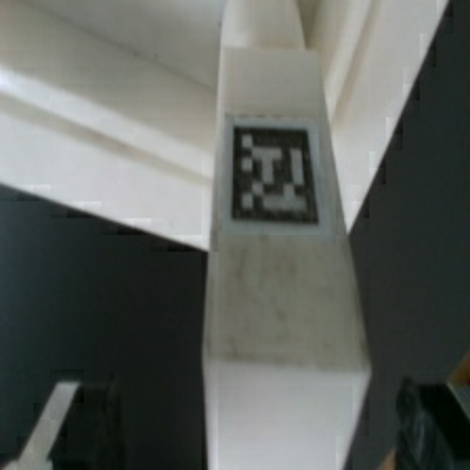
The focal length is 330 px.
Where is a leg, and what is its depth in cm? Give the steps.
Position in the image: (278, 273)
Endpoints: (212, 234), (345, 234)
Apparent size = 345 − 212 = 133 px
True size ≈ 3.0 cm
Distance = focal length × true size / apparent size = 330 × 3.0 / 133 = 7.4 cm
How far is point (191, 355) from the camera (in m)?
0.232
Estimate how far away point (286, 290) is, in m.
0.068
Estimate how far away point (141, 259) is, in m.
0.192
